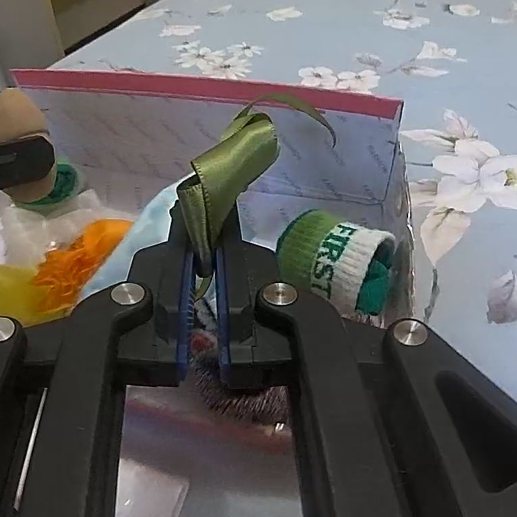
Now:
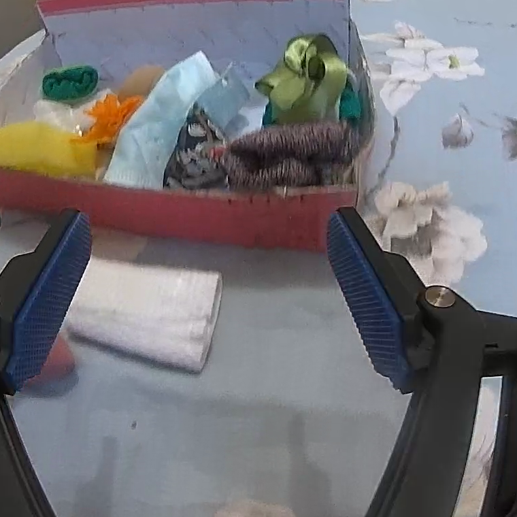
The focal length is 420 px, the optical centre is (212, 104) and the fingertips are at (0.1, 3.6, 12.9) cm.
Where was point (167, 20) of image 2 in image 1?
[162, 114]
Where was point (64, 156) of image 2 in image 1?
[19, 307]
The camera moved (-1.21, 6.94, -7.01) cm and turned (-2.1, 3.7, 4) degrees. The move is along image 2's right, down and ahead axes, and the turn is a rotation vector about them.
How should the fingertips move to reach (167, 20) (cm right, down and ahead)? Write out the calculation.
In image 1: (162, 114)
Lens distortion: small
With the camera's turn undone = (162, 114) rotated by (2.1, -3.7, -4) degrees = (135, 103)
Shift in y = 103 - 20 = 83 px
Pixels from centre = 103 - 104 = -1 px
Depth = (focal length * move down - pixels from centre * move ahead) / shift = (420 * 6.94 - (-1) * (-7.01)) / 83 = (2914.8 - 7.01) / 83 = 2907.79 / 83 = 35.0 cm
Right of the camera = (x - centre x) * depth / focal length = (167 - 212) * 35.0 / 420 = -3.8 cm
Down from the camera = (y - centre y) * depth / focal length = (20 - 104) * 35.0 / 420 = -7.0 cm
Offset = (right, down, depth) - fingertips = (-3.8, -7.0, 35.0) - (0.1, 3.6, 12.9) = (-3.9, -10.6, 22.1) cm
If I closed now, would that point be between the fingertips? no
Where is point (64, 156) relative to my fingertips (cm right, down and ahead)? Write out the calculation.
In image 1: (19, 307)
Lens distortion: too large to triangulate
Depth: about 24.2 cm
Right of the camera: about -9.0 cm
Down from the camera: about 3.1 cm
Offset = (right, down, depth) - fingertips = (-9.0, 3.1, 24.2) - (0.1, 3.6, 12.9) = (-9.1, -0.5, 11.3) cm
If I closed now, would that point be between the fingertips? no
